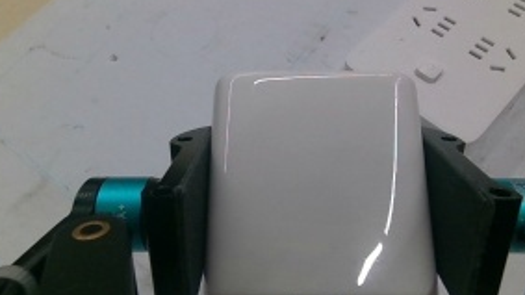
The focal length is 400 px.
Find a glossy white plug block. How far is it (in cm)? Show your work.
Position in the image: (321, 232)
Endpoints: (212, 185), (425, 185)
Size in pixels = 425 − 212 = 213 px
Physical size ≈ 4.8 cm
Distance = focal length × physical size ÷ size in pixels = 400 × 4.8 ÷ 213 = 9.0 cm
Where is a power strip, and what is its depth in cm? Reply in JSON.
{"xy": [477, 28], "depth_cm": 23.6}
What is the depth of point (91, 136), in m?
0.26
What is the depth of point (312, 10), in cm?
29.3
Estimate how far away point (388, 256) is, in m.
0.09
